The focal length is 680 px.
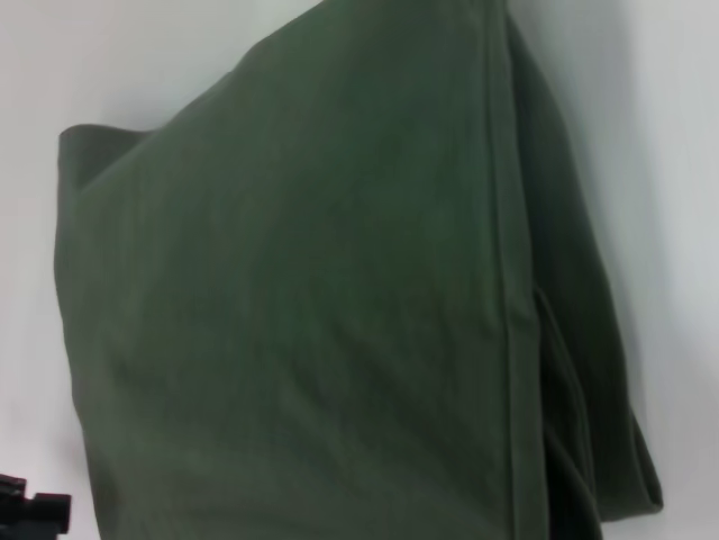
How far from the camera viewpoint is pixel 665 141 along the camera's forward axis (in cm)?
24.0

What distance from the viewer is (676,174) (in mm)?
237

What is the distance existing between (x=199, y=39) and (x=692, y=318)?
11.65 inches

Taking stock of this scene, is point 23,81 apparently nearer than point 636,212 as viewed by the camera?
No

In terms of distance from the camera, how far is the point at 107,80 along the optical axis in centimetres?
43.1

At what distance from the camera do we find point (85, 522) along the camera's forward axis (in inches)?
15.01

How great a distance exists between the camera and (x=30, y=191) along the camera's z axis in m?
0.464

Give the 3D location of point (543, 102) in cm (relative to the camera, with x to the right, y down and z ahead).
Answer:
(6.7, -6.4, 25.8)

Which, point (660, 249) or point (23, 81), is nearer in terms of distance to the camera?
point (660, 249)

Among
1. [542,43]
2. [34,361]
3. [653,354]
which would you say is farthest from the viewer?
[34,361]

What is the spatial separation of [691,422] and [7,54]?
0.515 meters

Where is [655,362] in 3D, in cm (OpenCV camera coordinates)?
(9.7, 3.0, 23.2)

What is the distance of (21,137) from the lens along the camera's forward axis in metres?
0.480

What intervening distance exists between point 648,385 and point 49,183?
1.267ft

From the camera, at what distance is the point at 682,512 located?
0.221m

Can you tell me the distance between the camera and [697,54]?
9.39 inches

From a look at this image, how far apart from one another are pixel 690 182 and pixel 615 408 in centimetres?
8.1
